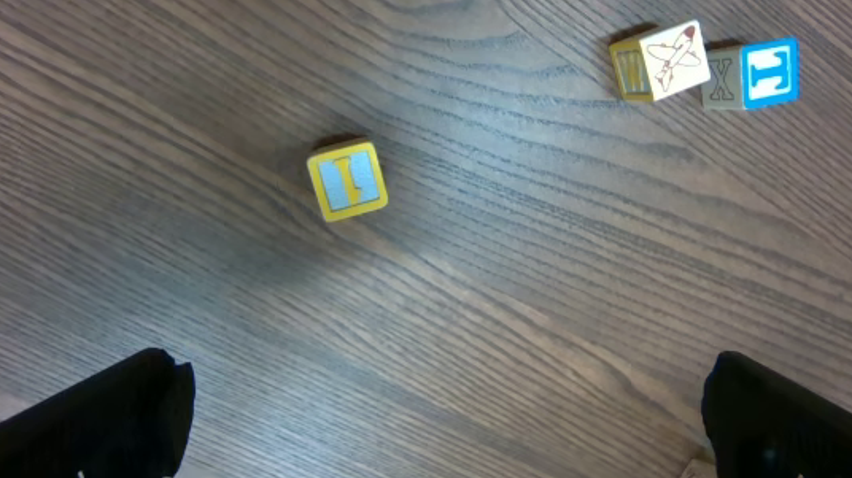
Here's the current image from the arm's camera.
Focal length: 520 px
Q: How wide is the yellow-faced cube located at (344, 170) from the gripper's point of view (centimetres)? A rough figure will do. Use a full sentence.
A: The yellow-faced cube located at (344, 170) is roughly 3 cm across.
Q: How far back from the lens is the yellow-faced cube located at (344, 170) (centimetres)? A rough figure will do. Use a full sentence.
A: Looking through the camera, the yellow-faced cube located at (344, 170) is about 22 cm away.
